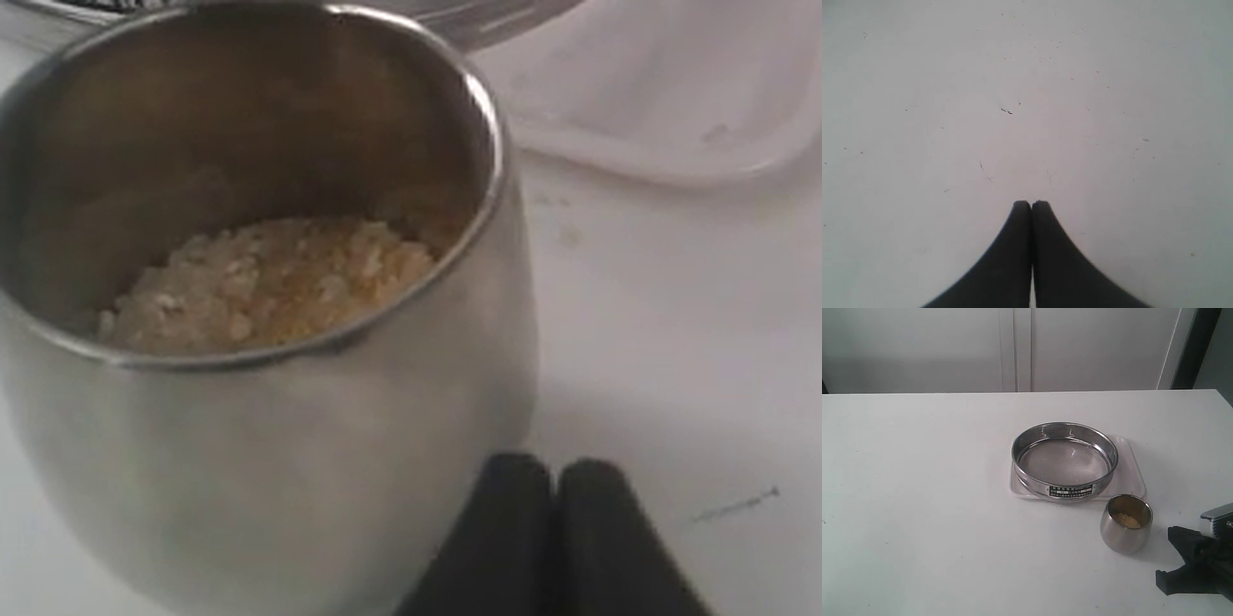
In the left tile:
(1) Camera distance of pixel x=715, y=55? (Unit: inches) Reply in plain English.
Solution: From the viewpoint of this photo, pixel x=715, y=55 is 11.3 inches away.
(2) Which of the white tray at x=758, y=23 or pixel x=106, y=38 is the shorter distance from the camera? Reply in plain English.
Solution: When the white tray at x=758, y=23 and pixel x=106, y=38 are compared by distance to the camera, the closer is pixel x=106, y=38.
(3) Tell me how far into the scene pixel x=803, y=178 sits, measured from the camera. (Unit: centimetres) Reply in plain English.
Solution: Seen from the camera, pixel x=803, y=178 lies at a depth of 26.0 centimetres.
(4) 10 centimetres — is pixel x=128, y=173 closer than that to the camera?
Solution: No
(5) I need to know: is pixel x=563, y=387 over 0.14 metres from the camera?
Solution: Yes
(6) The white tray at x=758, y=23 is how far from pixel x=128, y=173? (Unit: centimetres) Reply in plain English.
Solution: The distance separating pixel x=128, y=173 and the white tray at x=758, y=23 is roughly 16.7 centimetres.
